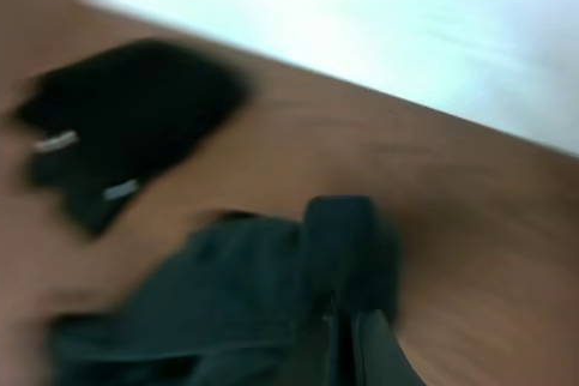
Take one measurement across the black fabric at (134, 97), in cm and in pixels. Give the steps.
Real size ≈ 33.4 cm
Edge pixels: (35, 185), (189, 49)
Size in pixels = √((189 - 35)² + (185 - 49)²) = 205 px
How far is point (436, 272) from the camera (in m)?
0.474
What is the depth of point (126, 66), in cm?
58.8
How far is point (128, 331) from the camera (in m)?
0.485
